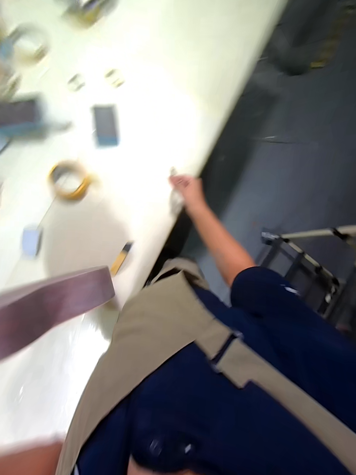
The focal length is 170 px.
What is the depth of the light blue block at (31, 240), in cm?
45.5
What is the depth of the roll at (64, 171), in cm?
46.9
